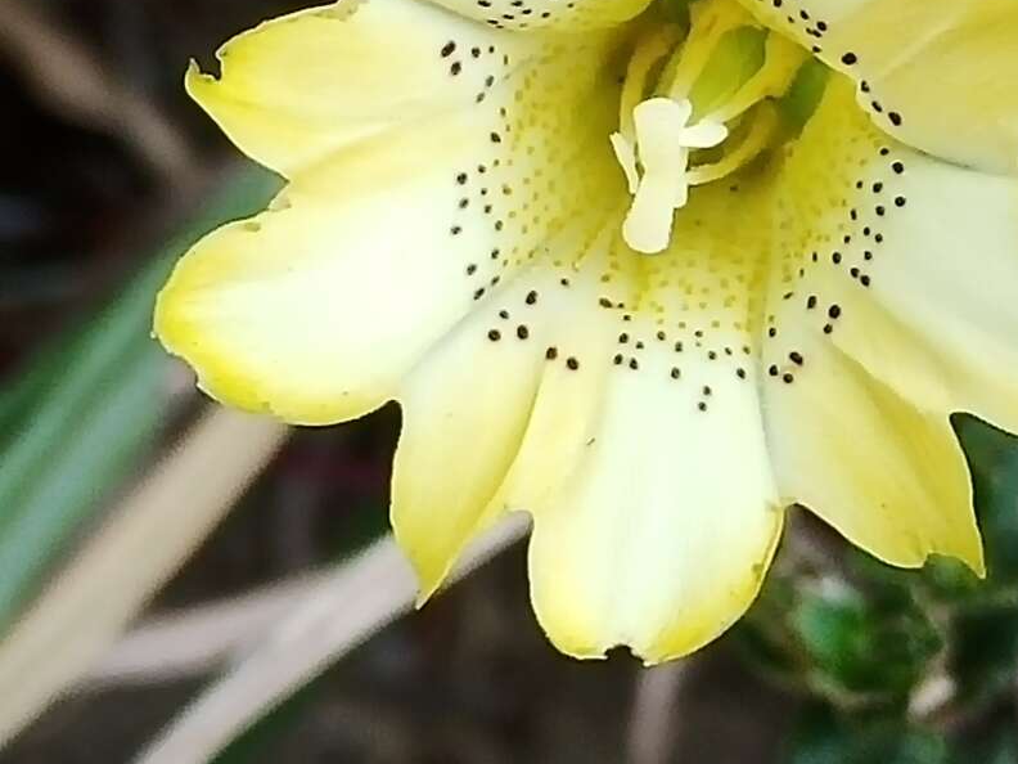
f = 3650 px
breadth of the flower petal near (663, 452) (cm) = 0.7
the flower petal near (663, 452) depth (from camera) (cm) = 9.1
